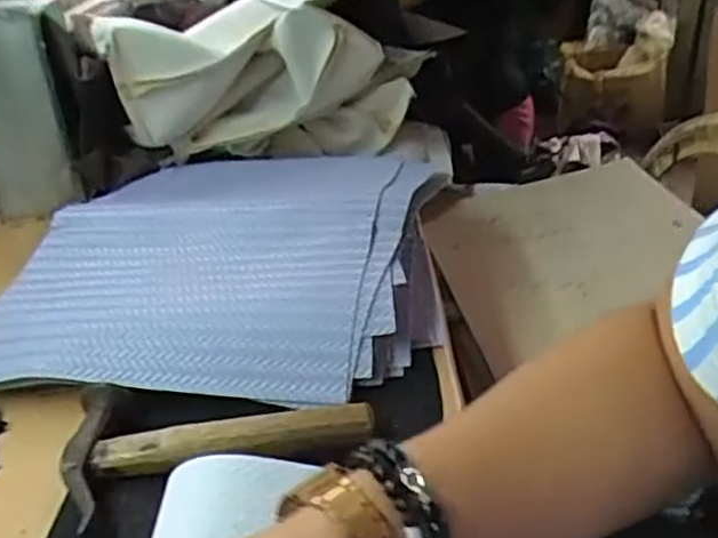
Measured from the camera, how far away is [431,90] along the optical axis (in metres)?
0.966

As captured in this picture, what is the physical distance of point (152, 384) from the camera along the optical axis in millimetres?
539

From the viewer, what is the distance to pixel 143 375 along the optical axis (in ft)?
1.780

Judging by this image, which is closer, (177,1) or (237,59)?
(237,59)

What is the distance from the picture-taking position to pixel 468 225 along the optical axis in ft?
3.011

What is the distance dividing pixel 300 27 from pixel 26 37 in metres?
0.282

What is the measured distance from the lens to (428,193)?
2.440ft

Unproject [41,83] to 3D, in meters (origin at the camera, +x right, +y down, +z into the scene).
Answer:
(-0.331, -0.192, 0.811)

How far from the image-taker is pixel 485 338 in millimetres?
786

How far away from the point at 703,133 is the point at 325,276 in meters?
0.596

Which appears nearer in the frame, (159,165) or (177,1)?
(159,165)

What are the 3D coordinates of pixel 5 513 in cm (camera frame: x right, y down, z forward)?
(-22.4, 15.4, 46.9)

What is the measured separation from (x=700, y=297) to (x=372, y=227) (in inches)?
15.56

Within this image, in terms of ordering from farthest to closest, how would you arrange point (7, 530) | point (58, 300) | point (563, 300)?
point (563, 300) > point (58, 300) > point (7, 530)

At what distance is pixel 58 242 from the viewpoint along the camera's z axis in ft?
2.238

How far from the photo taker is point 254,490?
1.167ft

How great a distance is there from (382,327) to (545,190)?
464 millimetres

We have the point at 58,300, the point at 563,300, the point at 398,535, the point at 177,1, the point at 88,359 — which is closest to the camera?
the point at 398,535

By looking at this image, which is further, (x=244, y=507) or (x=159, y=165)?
(x=159, y=165)

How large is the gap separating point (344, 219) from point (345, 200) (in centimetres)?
3.9

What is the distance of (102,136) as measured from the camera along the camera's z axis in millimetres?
832

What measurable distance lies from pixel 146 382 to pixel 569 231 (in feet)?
1.735

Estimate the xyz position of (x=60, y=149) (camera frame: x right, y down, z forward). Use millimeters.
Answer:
(-325, -129, 839)
